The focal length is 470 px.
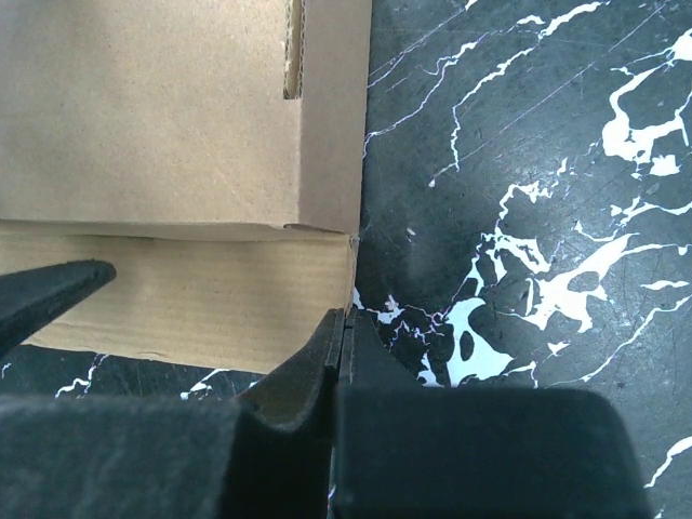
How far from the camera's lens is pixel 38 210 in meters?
0.139

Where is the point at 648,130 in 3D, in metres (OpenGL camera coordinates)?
(0.091, 0.039, -0.136)

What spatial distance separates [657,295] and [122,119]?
163 mm

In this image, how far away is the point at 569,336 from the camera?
14.6 cm

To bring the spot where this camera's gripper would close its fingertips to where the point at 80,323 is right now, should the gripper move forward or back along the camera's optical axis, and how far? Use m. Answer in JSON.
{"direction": "forward", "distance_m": 0.052}

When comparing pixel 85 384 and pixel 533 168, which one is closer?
pixel 533 168

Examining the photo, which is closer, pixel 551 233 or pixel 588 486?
pixel 588 486

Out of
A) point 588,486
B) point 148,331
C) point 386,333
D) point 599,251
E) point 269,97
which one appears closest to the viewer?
point 588,486

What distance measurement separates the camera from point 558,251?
146 mm

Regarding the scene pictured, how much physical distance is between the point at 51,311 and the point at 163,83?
0.235 feet

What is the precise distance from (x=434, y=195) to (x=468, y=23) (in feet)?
0.185

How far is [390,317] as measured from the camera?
165 mm

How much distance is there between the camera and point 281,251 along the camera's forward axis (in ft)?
0.566

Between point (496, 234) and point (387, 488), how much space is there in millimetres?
133

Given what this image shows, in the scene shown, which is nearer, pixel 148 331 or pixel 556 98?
pixel 556 98

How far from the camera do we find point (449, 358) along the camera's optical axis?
0.522 feet

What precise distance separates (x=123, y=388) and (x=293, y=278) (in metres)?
0.096

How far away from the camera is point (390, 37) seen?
0.520 feet

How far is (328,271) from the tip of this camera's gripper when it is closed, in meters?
0.024

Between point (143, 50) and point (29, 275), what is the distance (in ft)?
0.250

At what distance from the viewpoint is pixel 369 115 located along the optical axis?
0.163 meters

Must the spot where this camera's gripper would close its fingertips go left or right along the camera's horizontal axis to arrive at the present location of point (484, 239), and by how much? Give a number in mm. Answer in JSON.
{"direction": "right", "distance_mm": 46}

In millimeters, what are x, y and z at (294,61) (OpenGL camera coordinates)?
(-12, 48, -114)

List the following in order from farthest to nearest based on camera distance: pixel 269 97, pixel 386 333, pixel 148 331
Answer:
pixel 148 331 > pixel 386 333 > pixel 269 97

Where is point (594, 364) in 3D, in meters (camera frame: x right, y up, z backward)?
(0.079, -0.034, -0.144)

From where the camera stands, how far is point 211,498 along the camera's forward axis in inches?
1.26

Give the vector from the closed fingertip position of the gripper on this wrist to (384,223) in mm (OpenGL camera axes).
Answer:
(13, 32, -14)
